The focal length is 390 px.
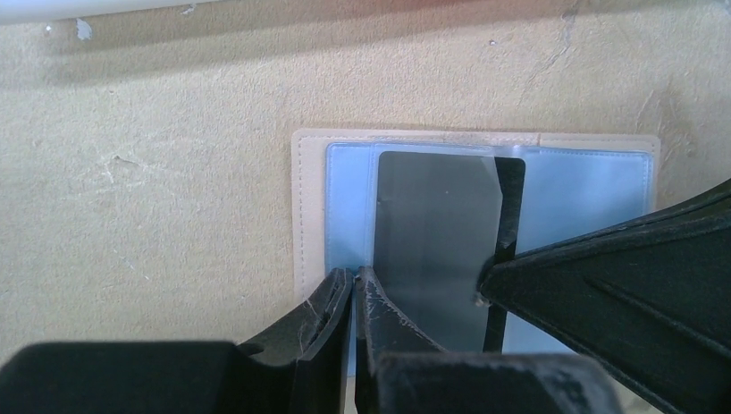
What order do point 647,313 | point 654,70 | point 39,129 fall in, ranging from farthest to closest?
point 654,70
point 39,129
point 647,313

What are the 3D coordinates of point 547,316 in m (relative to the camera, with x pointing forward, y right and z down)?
(0.133, 0.064, 0.038)

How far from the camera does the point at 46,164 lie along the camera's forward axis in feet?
0.454

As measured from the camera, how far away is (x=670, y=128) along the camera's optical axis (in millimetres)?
171

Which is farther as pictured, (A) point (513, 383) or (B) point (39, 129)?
(B) point (39, 129)

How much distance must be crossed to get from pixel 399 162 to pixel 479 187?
3.5 centimetres

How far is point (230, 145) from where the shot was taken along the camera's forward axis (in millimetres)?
146

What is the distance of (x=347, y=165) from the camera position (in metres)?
0.151

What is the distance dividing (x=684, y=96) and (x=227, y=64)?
199mm

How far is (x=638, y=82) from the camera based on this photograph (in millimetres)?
167

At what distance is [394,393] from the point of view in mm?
31

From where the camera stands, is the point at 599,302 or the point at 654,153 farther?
the point at 654,153

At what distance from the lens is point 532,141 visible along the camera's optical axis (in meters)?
0.160

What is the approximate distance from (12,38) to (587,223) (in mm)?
230

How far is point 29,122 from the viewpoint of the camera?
0.448ft

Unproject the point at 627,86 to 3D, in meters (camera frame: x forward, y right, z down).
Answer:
(0.166, 0.116, -0.053)

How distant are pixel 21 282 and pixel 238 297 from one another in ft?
0.251

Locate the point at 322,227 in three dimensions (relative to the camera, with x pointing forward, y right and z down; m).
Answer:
(0.153, -0.017, 0.008)

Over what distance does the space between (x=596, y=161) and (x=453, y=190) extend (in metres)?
0.067

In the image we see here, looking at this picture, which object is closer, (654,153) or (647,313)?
(647,313)

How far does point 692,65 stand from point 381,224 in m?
0.159

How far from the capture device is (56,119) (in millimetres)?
138

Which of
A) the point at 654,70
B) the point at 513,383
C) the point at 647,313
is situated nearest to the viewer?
the point at 513,383
